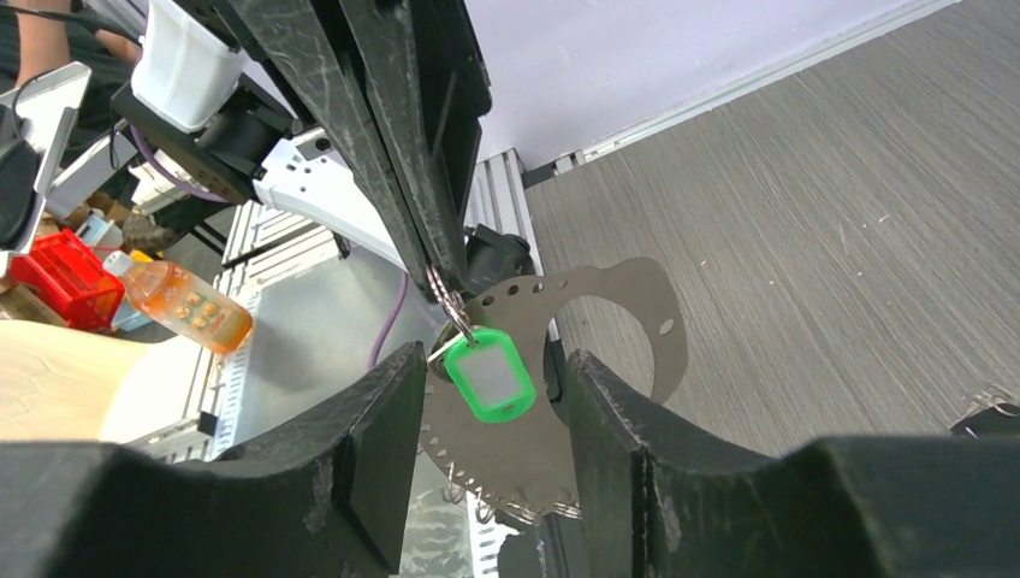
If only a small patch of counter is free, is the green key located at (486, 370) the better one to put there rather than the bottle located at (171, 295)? yes
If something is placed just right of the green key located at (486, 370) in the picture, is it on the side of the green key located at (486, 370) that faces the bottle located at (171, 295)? no
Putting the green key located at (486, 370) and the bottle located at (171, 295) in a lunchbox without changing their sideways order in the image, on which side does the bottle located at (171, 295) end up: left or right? left
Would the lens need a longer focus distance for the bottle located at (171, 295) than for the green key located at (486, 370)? yes
